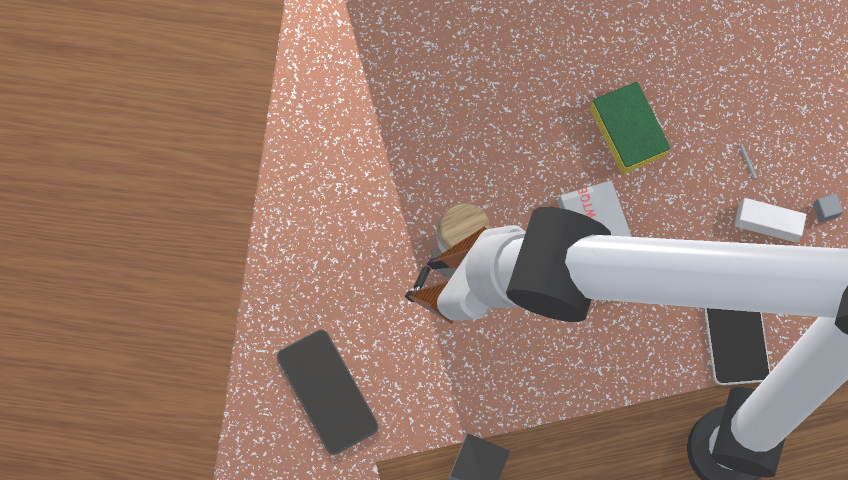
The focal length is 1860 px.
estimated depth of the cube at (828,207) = 2.42 m
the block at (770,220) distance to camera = 2.40 m
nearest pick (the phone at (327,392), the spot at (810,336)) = the spot at (810,336)
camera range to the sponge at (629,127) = 2.42 m
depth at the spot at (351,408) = 2.33 m
